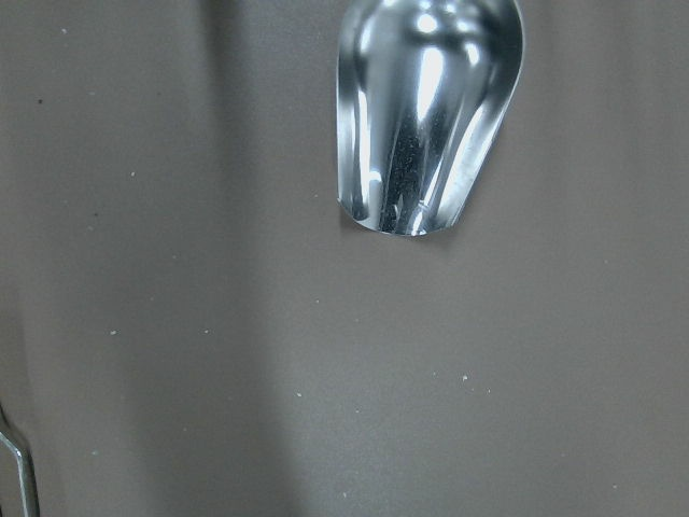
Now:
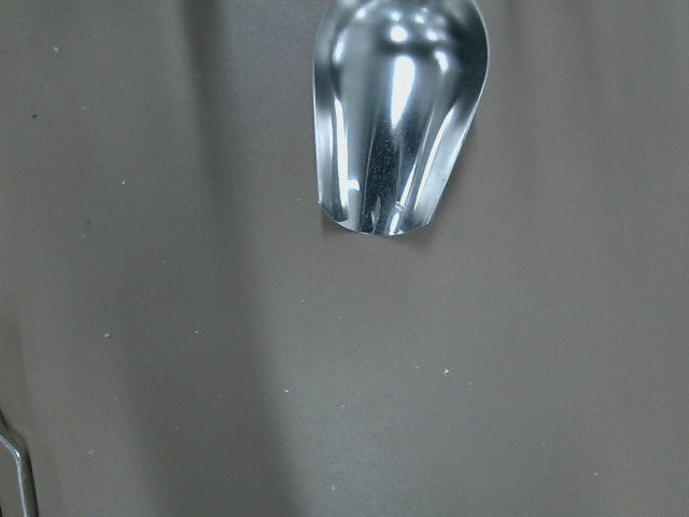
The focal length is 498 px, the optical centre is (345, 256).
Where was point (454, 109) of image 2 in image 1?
[485, 104]
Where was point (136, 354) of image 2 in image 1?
[143, 353]
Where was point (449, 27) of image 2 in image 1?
[481, 17]
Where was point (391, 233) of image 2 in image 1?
[413, 233]
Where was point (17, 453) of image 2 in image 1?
[18, 453]
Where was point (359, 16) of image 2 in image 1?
[386, 4]
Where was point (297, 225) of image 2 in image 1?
[314, 222]
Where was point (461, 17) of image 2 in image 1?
[494, 7]
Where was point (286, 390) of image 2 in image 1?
[298, 393]
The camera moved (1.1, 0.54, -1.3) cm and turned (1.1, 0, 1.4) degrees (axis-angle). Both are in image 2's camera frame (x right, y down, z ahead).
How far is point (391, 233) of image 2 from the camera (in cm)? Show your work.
Same point in image 1: (413, 233)
Lens distortion: small
With the camera's turn undone = (413, 233) rotated by (-1.1, 0, -1.4) degrees = (412, 241)
Parallax in x = 412 − 391 = 21 px
Pixels from centre = 412 − 345 = 67 px
Depth = (focal length × move right − pixels from centre × move ahead) ÷ parallax = (498 × 1.1 − 67 × (-1.3)) ÷ 21 = (547.8 − (-87.1)) ÷ 21 = 634.9 ÷ 21 = 30.2 cm
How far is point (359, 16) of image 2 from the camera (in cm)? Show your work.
Same point in image 1: (386, 4)
Lens distortion: small
With the camera's turn undone = (386, 4) rotated by (-1.1, 0, -1.4) degrees = (380, 15)
Parallax in x = 380 − 359 = 21 px
Pixels from centre = 380 − 345 = 35 px
Depth = (focal length × move right − pixels from centre × move ahead) ÷ parallax = (498 × 1.1 − 35 × (-1.3)) ÷ 21 = (547.8 − (-45.5)) ÷ 21 = 593.3 ÷ 21 = 28.3 cm
